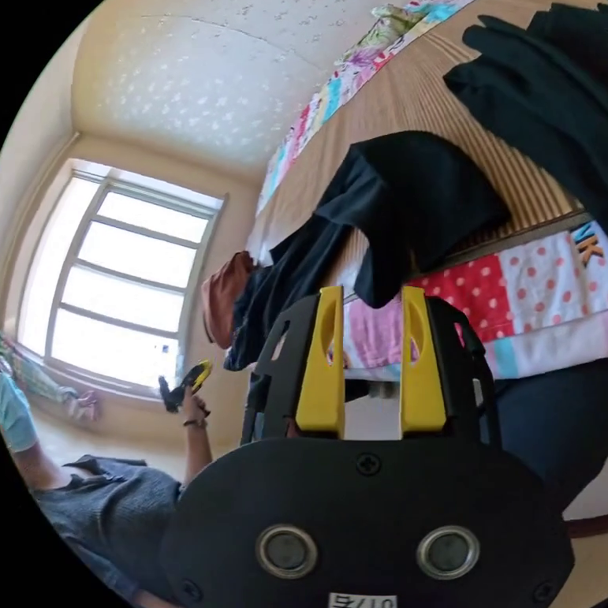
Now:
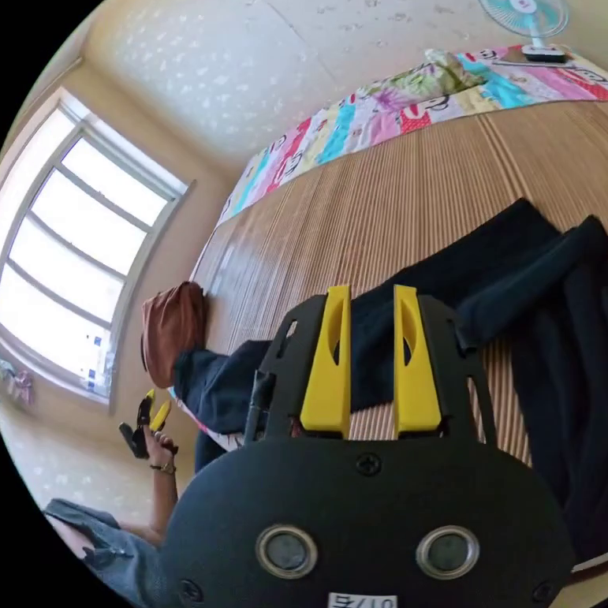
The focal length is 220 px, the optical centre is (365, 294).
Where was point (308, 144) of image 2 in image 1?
[312, 120]
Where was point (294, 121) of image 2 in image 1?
[296, 113]
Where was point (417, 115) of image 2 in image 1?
[384, 57]
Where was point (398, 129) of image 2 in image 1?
[373, 72]
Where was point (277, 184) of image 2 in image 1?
[296, 158]
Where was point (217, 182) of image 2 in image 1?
[247, 191]
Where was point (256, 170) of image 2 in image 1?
[277, 163]
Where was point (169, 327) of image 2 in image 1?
[228, 290]
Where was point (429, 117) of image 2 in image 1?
[392, 53]
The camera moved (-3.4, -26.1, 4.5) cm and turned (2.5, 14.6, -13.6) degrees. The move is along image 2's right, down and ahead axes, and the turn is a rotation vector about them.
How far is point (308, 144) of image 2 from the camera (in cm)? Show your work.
Match in image 1: (312, 120)
Lens distortion: too large to triangulate
Estimated depth ≈ 87.6 cm
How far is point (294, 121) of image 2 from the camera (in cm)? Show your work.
Match in image 1: (296, 113)
Lens distortion: too large to triangulate
Estimated depth ≈ 113.2 cm
